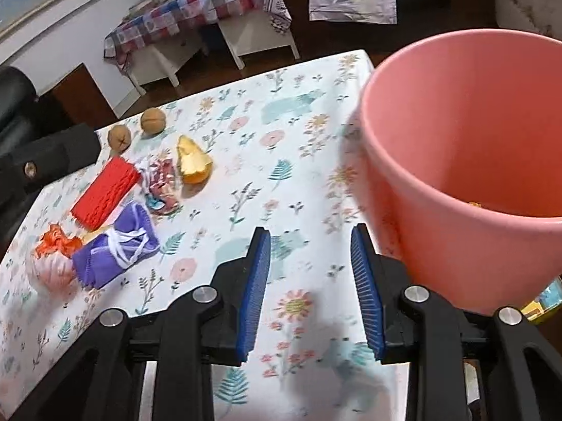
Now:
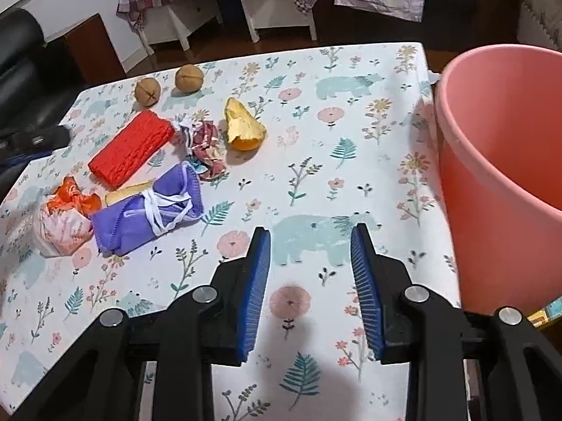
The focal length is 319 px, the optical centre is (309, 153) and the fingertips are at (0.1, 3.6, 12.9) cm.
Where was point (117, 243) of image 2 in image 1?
[92, 277]
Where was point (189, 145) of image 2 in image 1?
[146, 185]
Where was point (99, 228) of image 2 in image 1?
[77, 266]
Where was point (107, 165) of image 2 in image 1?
[85, 210]
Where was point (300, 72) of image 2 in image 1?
[249, 100]
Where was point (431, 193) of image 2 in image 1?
[355, 204]
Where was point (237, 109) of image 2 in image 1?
[188, 145]
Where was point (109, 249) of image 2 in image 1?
[88, 283]
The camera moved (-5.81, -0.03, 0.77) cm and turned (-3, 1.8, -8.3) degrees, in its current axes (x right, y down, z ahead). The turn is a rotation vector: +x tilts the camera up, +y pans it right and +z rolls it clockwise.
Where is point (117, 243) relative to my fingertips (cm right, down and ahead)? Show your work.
In image 1: (92, 277)
Lens distortion: too large to triangulate
Depth by eye ≈ 19.4 cm
Right of the camera ≈ -14.0 cm
Down from the camera ≈ 6.5 cm
From the fingertips = (right, down, depth) - fingertips = (-14.0, 6.5, 19.4) - (0.1, 3.6, 12.9) = (-14.1, 2.9, 6.5) cm
Would closing now pinch that exact spot? no
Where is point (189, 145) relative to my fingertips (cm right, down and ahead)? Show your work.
In image 1: (146, 185)
Lens distortion: too large to triangulate
Depth by eye ≈ 24.8 cm
Right of the camera ≈ -9.9 cm
Down from the camera ≈ -0.6 cm
From the fingertips = (right, down, depth) - fingertips = (-9.9, -0.6, 24.8) - (0.1, 3.6, 12.9) = (-10.0, -4.2, 11.9) cm
Would closing now pinch that exact spot? no
